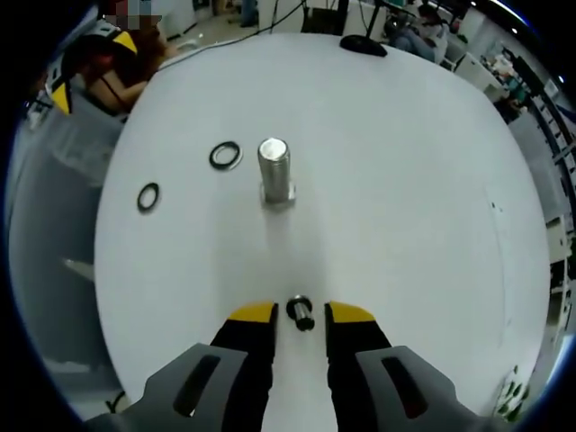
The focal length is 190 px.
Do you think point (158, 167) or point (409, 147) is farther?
point (409, 147)

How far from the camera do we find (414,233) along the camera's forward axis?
163 mm

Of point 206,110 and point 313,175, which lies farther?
point 206,110

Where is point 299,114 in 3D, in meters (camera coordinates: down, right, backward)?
(-0.122, 0.006, -0.198)

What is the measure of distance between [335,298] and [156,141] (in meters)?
0.271

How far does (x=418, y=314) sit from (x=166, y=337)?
24.2cm

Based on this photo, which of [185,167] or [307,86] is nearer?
[185,167]

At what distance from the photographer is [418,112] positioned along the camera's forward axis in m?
0.221

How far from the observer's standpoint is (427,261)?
0.156 meters

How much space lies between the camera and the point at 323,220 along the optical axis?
0.163 metres

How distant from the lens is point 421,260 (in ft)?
0.511

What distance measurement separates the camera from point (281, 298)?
0.471 feet

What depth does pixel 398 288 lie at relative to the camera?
0.485 ft

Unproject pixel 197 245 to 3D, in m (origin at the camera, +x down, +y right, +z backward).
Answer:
(0.022, -0.085, -0.152)

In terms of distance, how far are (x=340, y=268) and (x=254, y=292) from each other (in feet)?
0.240

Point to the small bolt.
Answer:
[301,313]

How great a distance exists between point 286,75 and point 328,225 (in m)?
0.232

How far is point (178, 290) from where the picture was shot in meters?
0.140
